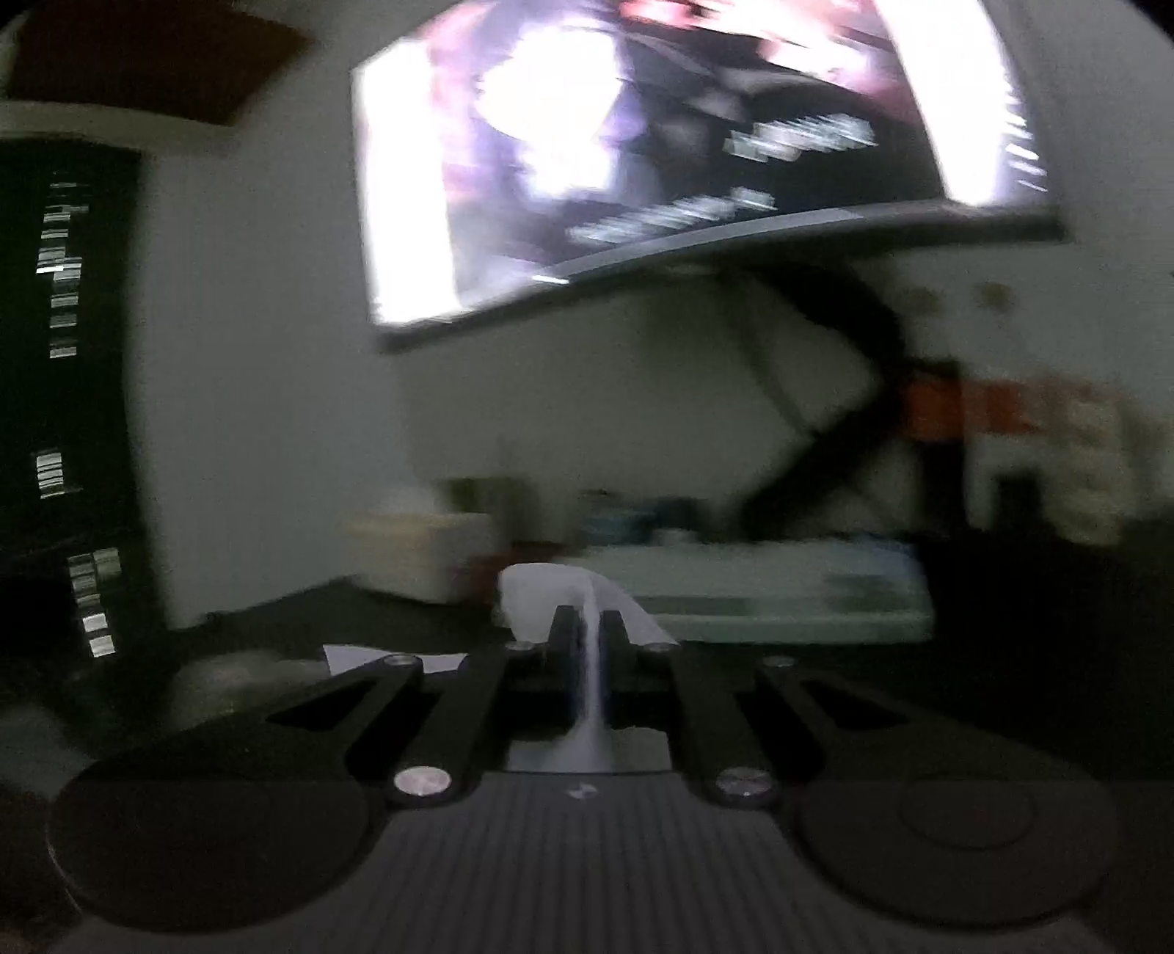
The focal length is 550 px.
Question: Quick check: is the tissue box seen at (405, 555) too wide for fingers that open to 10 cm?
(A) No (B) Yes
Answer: A

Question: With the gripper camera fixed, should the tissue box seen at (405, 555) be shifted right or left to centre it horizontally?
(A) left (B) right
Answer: B

